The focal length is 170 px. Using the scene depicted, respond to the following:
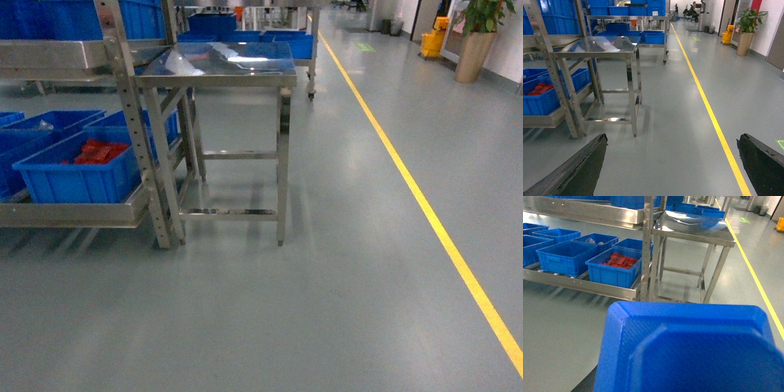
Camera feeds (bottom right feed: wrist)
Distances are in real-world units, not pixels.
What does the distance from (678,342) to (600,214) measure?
1.041 metres

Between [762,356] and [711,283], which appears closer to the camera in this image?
[762,356]

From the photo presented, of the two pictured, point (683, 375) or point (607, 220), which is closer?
point (683, 375)

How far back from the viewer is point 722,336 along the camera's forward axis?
0.211ft

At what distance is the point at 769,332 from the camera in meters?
0.074

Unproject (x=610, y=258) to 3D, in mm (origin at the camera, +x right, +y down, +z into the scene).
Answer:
(-442, -368, 1551)

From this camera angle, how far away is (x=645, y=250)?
1147 mm

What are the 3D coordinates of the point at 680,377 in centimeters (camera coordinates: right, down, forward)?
(0.8, 2.9, 6.0)

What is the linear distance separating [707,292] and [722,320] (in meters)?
1.303

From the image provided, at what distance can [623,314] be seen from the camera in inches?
3.02

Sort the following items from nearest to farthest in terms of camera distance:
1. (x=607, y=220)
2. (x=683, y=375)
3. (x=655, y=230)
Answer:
(x=683, y=375) < (x=607, y=220) < (x=655, y=230)

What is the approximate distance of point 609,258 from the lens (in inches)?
60.47

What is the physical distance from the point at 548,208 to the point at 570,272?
48.9 cm

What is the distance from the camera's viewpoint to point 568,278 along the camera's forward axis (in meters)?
1.271

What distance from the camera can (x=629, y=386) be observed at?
60mm

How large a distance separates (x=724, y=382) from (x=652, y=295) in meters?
1.389

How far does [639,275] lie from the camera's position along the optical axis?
1.434 metres

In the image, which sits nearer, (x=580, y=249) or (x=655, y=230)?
(x=655, y=230)

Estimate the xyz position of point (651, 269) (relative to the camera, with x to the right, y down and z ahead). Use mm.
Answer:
(-48, -221, 1284)

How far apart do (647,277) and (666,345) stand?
126.1 cm

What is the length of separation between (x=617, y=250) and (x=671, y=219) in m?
0.593

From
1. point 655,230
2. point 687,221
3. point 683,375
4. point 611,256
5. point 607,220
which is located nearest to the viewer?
point 683,375

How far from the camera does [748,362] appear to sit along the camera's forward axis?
0.061 m
